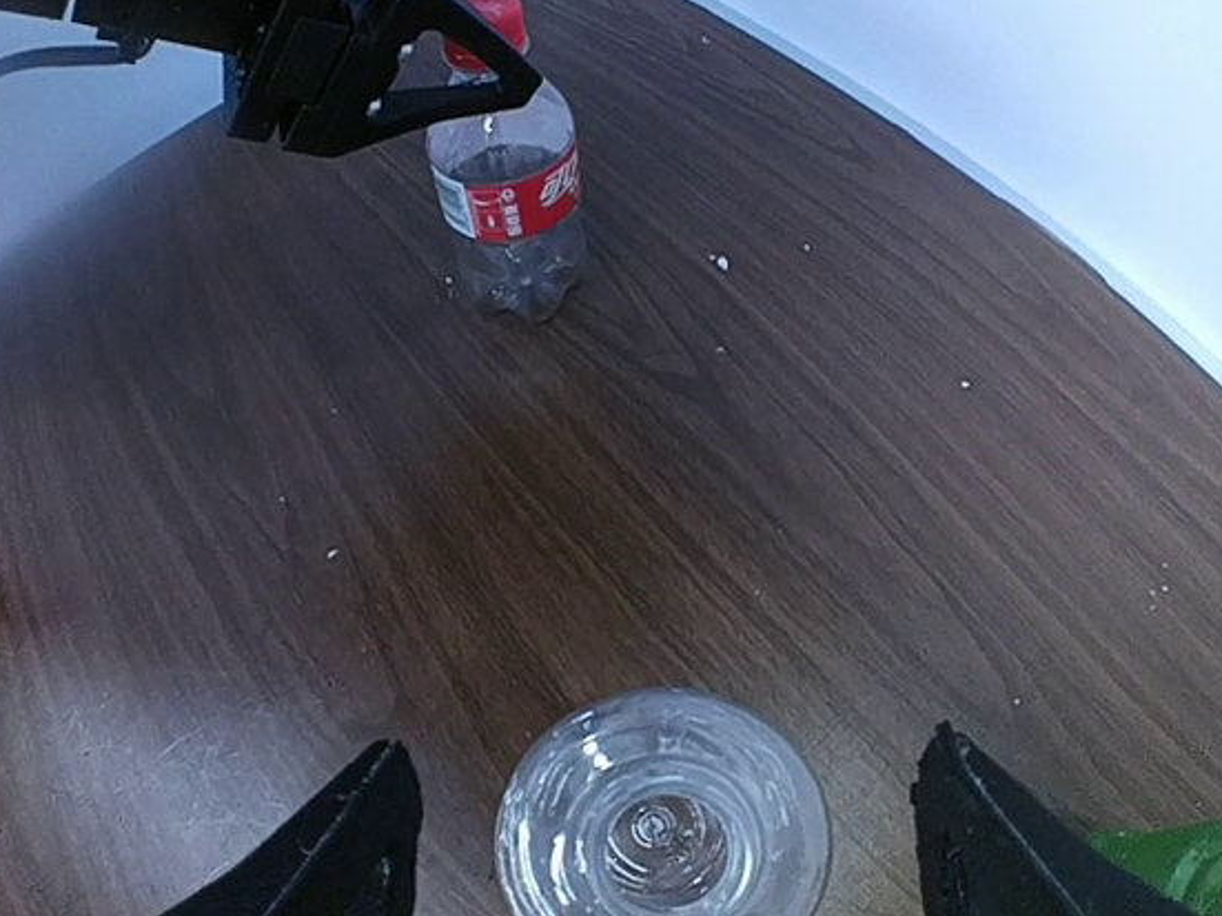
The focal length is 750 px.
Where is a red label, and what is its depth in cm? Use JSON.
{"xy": [524, 209], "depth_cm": 29.6}
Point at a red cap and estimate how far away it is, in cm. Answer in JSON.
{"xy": [515, 27], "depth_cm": 24.4}
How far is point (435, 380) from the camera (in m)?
0.345
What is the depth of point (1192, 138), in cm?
32.0
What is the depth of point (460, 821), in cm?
24.3
